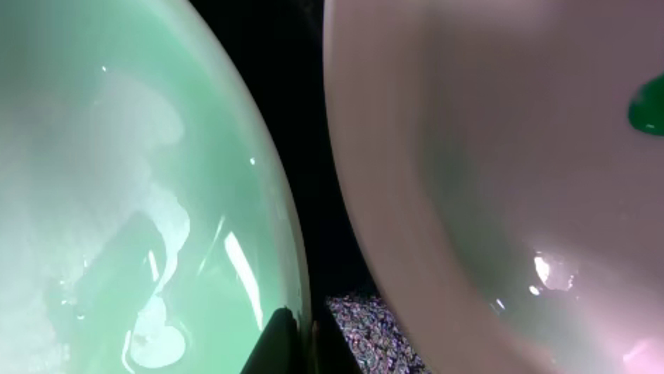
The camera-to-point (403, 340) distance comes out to 0.108 metres.
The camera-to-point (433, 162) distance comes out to 0.086 metres.
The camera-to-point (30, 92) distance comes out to 0.102 metres.
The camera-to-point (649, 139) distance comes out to 0.080 metres.
